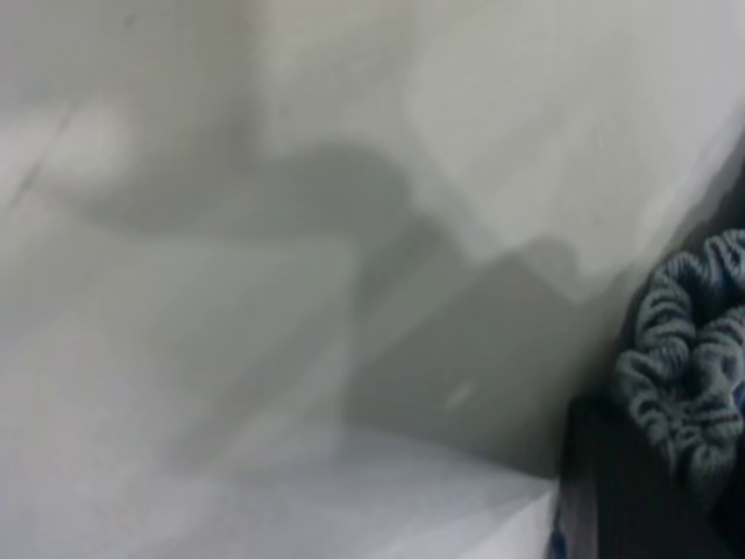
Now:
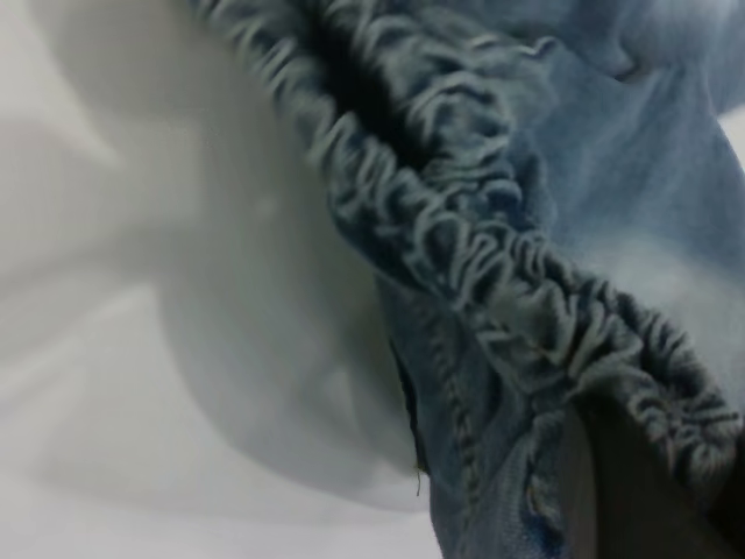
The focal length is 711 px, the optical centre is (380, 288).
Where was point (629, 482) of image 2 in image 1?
on the gripper
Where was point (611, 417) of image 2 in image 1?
on the gripper
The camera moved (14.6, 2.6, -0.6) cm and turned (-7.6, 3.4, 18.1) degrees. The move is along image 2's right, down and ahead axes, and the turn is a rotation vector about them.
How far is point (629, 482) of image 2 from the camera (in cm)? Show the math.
Same point in image 1: it moves with the camera, so can't triangulate
Depth by eye ≈ 9.7 cm
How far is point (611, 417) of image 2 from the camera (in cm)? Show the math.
Same point in image 1: it moves with the camera, so can't triangulate
Depth by eye ≈ 11.6 cm
